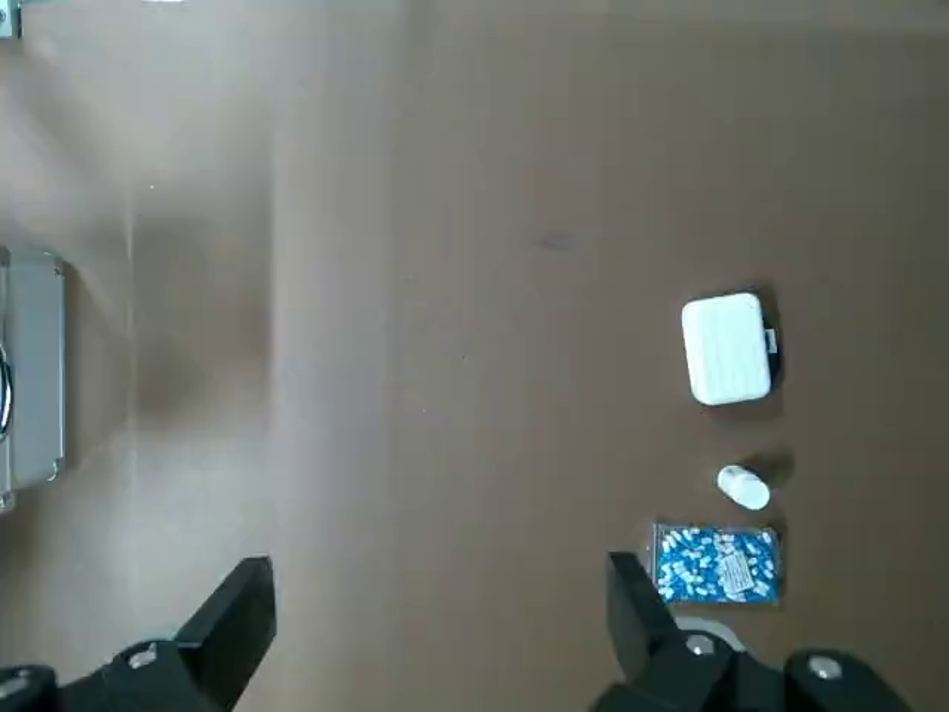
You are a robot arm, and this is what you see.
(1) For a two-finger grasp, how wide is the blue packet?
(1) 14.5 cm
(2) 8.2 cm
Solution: 2
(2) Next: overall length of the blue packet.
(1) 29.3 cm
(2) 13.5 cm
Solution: 2
